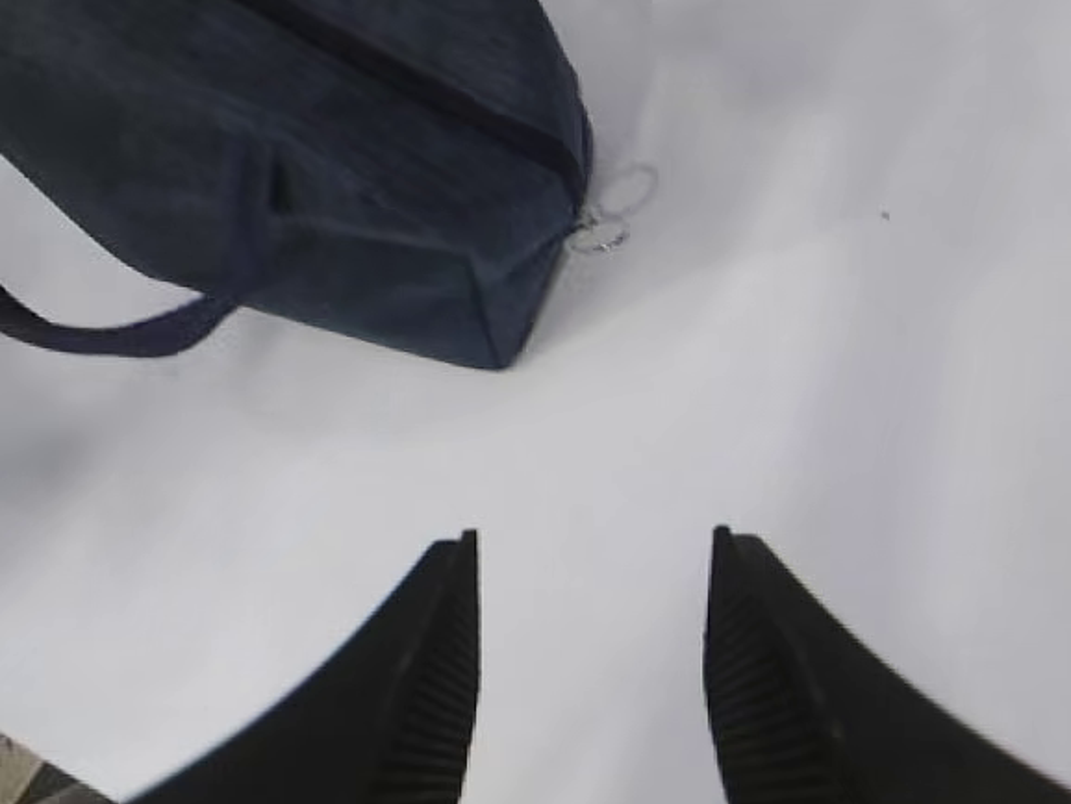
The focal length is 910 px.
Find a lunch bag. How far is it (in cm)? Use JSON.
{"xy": [332, 145], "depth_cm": 26.7}
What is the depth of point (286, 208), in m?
0.29
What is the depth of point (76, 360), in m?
0.44
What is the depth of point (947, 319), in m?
0.43
